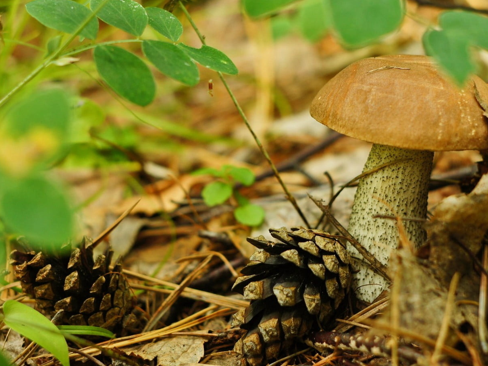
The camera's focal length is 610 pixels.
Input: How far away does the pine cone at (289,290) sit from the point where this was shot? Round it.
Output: About 8 in
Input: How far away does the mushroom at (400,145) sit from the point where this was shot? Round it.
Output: About 7 in
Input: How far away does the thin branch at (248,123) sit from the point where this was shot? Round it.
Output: About 9 in
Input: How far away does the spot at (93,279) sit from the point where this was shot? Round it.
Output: About 9 in
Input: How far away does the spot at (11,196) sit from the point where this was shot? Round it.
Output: About 5 in
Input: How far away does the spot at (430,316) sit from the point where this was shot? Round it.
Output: About 7 in
